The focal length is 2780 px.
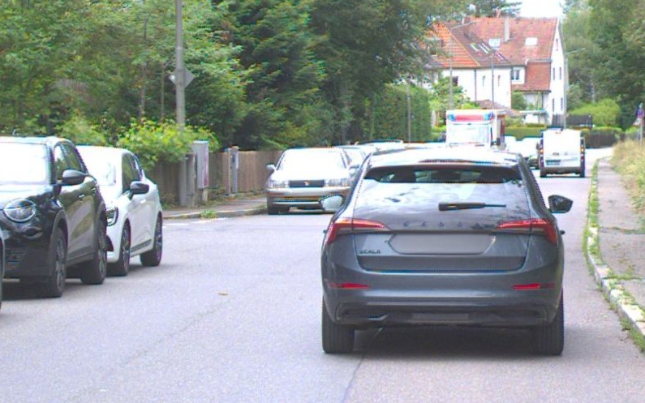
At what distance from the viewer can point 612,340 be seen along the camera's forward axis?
21090 mm

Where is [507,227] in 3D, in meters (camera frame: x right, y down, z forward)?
(1.24, 0.17, 18.58)

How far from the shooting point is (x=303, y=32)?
72832 mm

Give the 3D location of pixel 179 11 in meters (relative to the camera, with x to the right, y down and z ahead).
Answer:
(-3.02, -3.98, 58.82)

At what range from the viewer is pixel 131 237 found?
99.4 ft

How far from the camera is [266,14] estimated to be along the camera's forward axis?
7323 cm

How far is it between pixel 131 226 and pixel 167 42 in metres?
34.4

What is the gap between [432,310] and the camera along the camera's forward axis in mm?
18496

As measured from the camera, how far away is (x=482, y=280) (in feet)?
60.8

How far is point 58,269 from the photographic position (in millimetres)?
26092

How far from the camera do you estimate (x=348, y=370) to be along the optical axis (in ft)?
60.0

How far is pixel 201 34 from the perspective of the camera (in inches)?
2505

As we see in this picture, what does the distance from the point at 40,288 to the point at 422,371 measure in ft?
31.7

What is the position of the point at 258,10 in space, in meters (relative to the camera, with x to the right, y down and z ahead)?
(-1.67, -4.96, 72.62)
